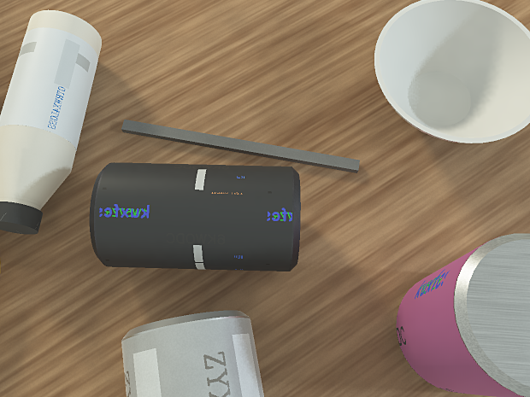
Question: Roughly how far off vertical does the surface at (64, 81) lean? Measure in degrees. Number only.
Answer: 47

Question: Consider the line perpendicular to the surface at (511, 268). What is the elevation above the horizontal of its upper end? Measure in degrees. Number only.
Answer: 90

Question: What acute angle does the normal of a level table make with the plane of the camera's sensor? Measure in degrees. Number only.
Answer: 71

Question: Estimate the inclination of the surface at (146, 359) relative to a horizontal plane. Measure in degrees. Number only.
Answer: 29

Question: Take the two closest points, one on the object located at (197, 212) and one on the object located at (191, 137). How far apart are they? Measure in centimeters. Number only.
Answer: 2.8

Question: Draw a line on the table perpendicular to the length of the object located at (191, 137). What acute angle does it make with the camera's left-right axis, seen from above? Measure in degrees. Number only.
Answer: 81

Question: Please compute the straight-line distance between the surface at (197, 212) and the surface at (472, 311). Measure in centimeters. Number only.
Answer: 14.9

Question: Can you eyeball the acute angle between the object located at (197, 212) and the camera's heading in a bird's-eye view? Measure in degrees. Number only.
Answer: 89

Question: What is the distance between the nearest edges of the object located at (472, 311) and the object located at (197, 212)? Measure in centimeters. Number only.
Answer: 7.1

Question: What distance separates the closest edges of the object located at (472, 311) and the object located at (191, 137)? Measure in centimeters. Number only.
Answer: 8.6

